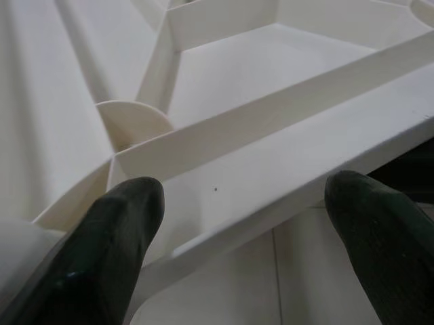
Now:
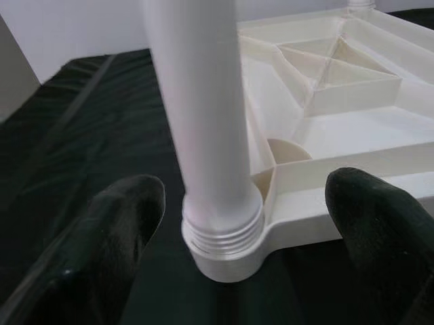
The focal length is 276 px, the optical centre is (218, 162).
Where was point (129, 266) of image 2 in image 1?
on the gripper
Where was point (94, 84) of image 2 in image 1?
out of view
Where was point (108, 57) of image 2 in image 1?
out of view
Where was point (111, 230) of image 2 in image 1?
on the gripper
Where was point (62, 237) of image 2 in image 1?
on the gripper
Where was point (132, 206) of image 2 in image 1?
on the gripper
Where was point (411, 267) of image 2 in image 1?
on the gripper
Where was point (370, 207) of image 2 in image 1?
on the gripper
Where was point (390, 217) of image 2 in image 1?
on the gripper
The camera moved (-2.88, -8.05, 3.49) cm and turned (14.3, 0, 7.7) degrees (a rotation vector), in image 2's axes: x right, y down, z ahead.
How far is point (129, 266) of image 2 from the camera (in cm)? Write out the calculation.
In image 1: it moves with the camera, so can't triangulate
Estimated depth ≈ 7.2 cm
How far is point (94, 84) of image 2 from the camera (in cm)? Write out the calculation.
In image 1: out of view, so can't triangulate
Estimated depth ≈ 46.7 cm
